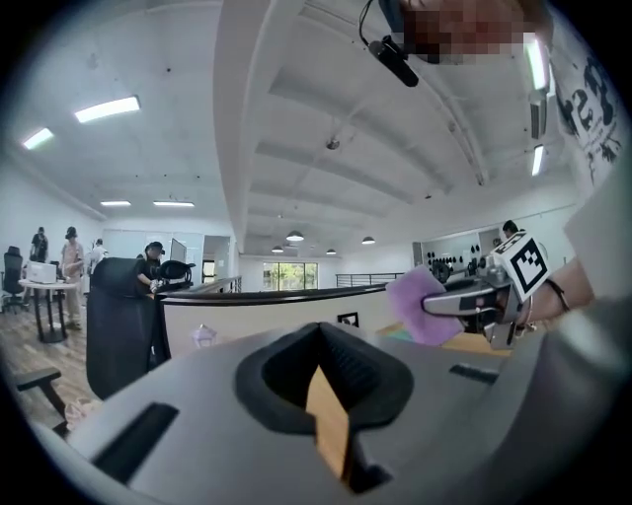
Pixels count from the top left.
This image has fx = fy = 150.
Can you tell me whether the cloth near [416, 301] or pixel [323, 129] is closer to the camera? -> the cloth near [416, 301]
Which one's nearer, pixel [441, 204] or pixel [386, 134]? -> pixel [386, 134]
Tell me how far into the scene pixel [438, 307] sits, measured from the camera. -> 0.16 m
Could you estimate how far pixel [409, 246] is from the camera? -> 5.67 m
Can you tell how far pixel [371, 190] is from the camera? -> 4.34 m
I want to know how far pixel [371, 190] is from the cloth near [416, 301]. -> 4.86 m
